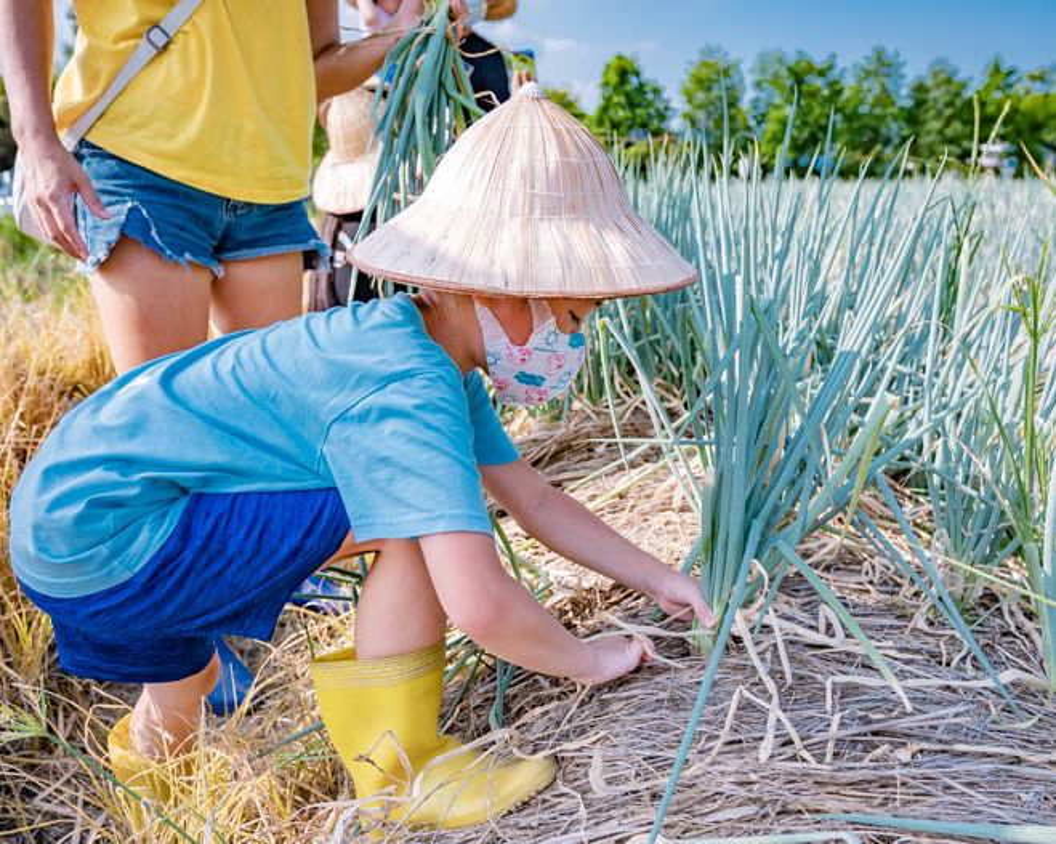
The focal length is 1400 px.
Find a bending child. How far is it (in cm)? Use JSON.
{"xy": [358, 474], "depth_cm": 134.9}
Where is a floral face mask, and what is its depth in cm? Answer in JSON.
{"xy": [531, 359], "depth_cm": 146.1}
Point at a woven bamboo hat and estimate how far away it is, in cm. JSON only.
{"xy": [526, 217], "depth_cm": 140.8}
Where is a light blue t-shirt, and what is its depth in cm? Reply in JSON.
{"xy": [261, 439], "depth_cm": 143.5}
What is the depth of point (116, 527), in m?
1.441
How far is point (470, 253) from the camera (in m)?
1.395
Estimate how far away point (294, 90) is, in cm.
182.9
